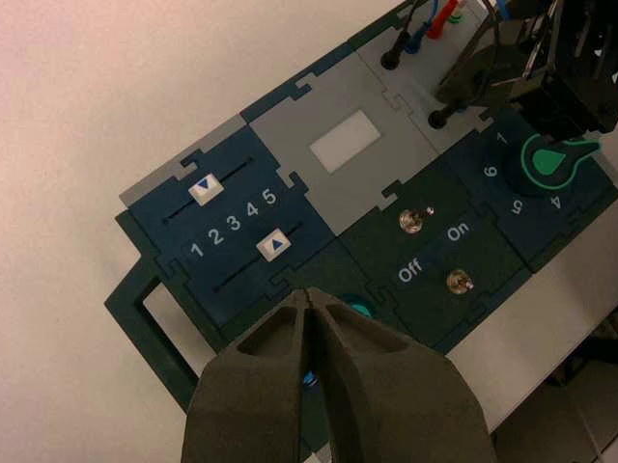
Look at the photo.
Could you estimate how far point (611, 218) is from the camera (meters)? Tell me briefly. 0.434 metres, roughly.
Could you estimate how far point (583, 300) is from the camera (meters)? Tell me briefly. 0.416 metres, roughly.
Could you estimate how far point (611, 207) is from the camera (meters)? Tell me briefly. 0.436 metres, roughly.
